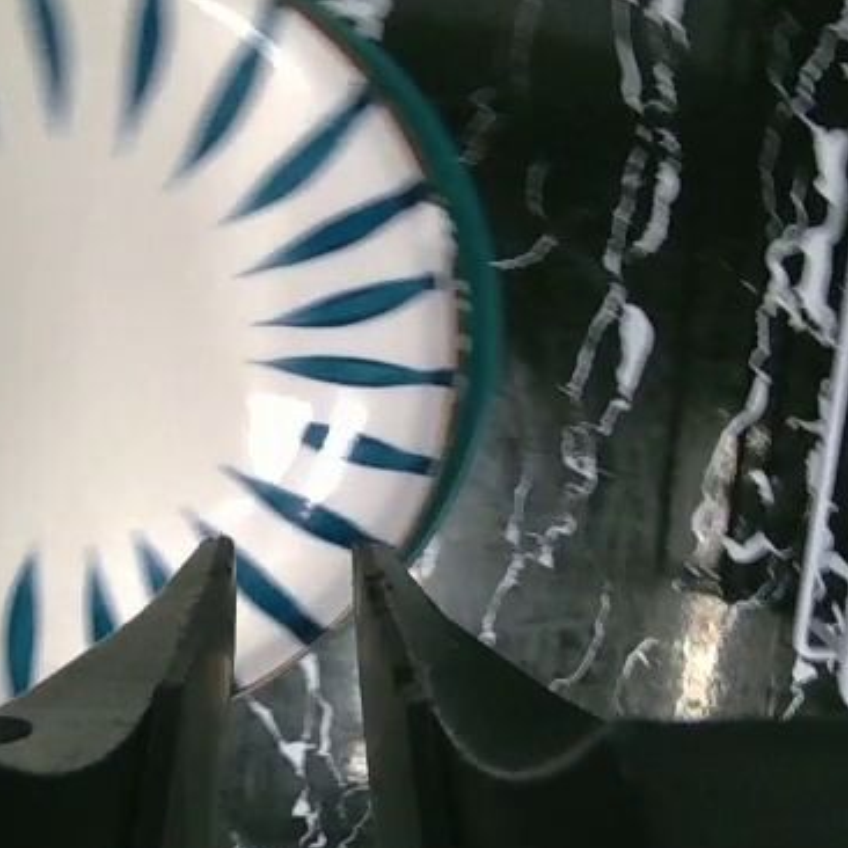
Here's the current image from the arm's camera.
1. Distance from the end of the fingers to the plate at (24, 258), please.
approx. 12.8cm
